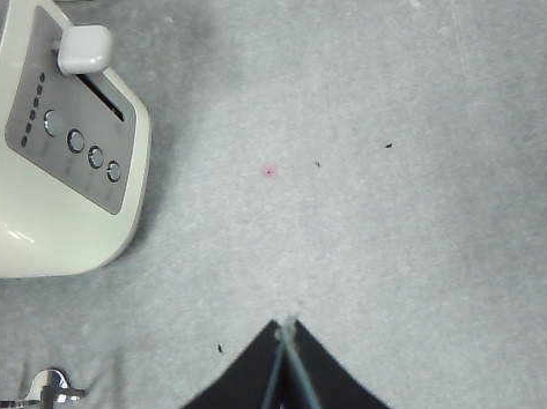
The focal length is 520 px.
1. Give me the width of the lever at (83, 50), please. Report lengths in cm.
Approximately 2.9 cm.
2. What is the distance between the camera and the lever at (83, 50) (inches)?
10.9 in or so.
